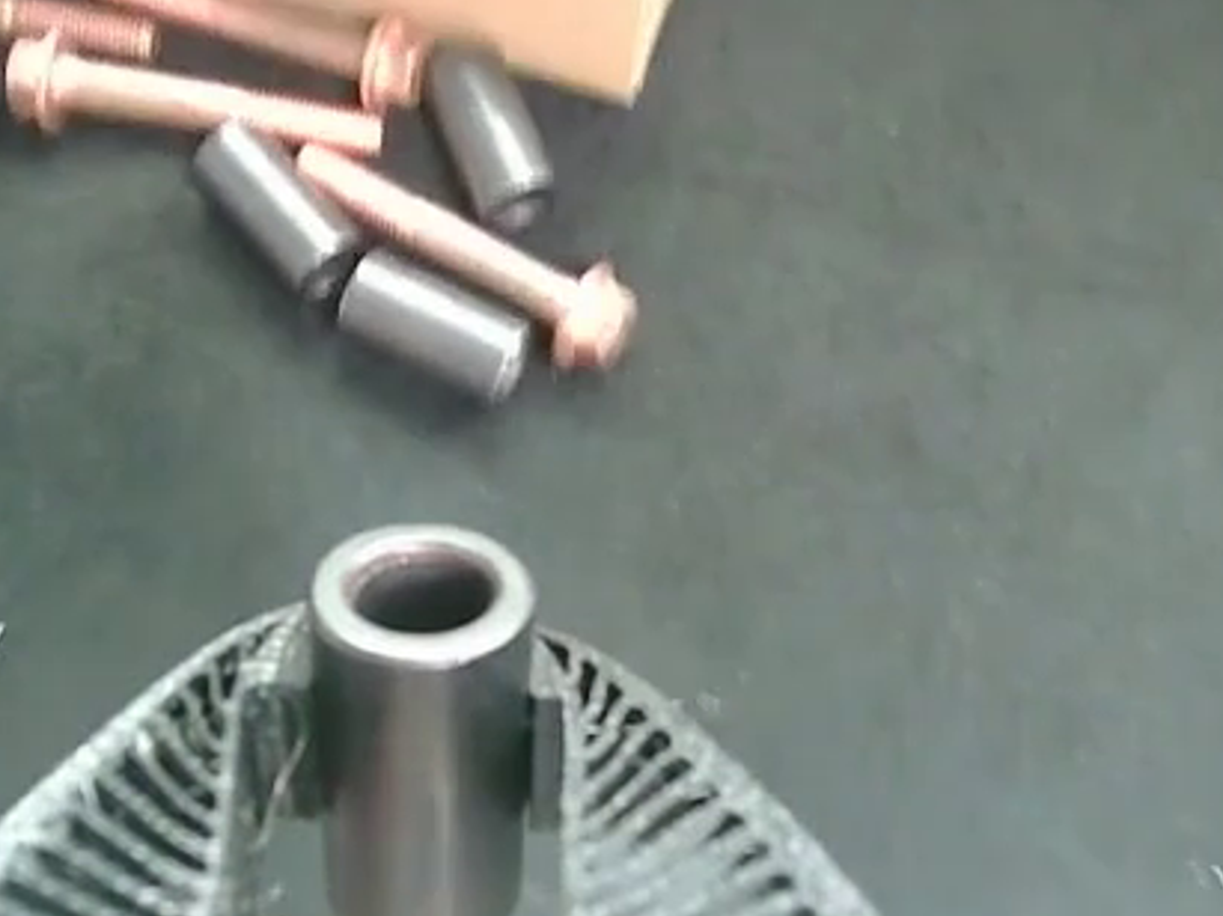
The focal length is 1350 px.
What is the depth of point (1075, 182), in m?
0.283
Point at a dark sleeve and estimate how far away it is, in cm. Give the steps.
Position in the image: (424, 774)
Endpoints: (314, 735), (534, 749)
Span in pixels = sqrt((534 - 314)^2 + (749 - 735)^2) = 220 px
Real span: about 1.9 cm
Distance = focal length * real span / span in pixels = 1350 * 1.9 / 220 = 11.7 cm
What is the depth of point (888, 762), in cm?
24.4
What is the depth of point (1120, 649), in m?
0.251
